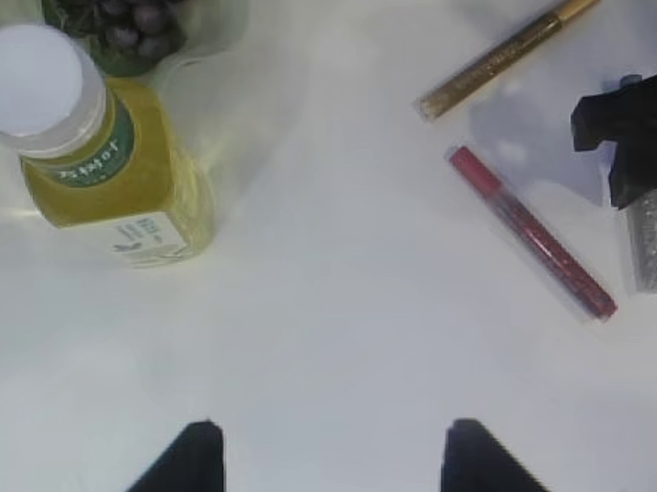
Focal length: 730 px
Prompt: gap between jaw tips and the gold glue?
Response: Roughly 38cm.

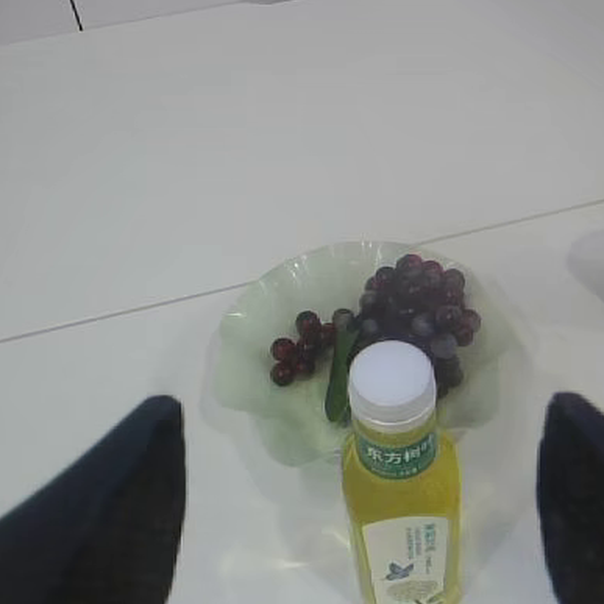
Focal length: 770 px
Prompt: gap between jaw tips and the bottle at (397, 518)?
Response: Roughly 28cm.

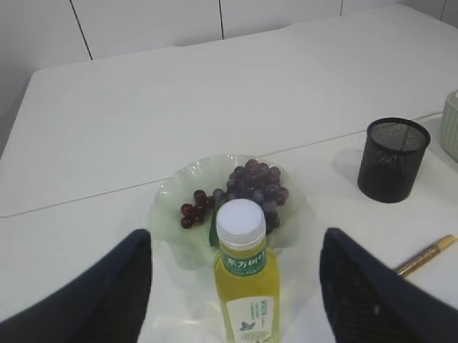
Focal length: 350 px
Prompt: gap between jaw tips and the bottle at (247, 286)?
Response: Roughly 21cm.

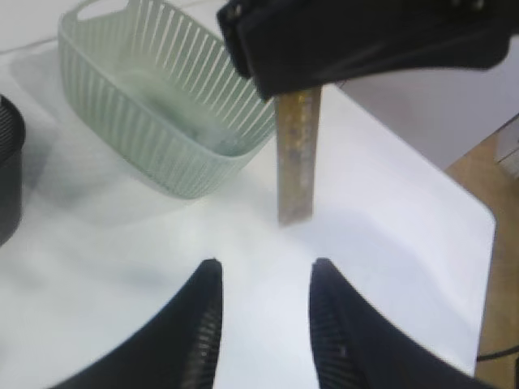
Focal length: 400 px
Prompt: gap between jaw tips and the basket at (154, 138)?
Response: Roughly 26cm.

